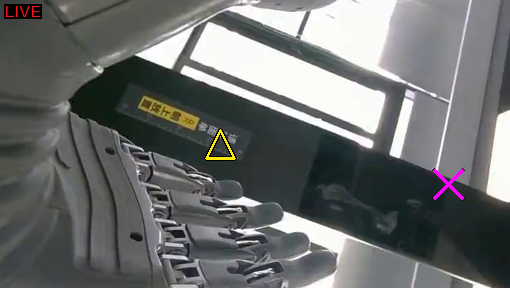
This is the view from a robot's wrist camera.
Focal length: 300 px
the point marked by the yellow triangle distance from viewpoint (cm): 48
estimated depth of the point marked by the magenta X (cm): 50
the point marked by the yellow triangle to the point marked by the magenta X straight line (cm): 40
